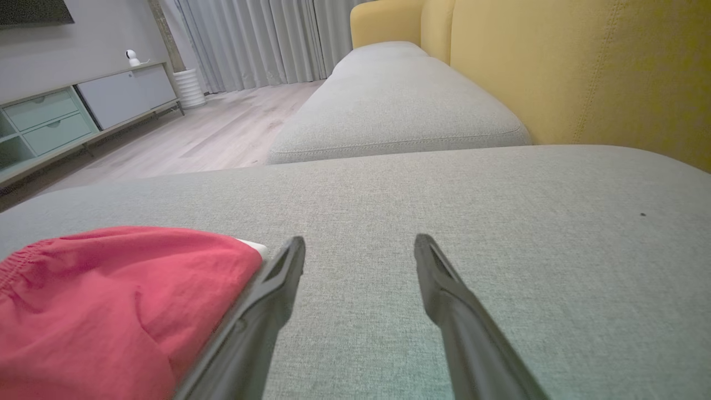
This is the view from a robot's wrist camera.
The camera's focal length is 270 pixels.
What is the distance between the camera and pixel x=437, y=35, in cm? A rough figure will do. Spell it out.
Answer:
One hundred forty-nine centimetres
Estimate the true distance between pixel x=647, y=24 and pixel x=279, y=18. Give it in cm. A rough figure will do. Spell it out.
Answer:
Three hundred sixty-three centimetres
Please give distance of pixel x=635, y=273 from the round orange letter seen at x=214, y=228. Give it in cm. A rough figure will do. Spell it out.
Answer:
Not in this picture
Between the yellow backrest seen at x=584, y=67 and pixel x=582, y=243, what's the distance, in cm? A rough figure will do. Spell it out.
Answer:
Forty centimetres
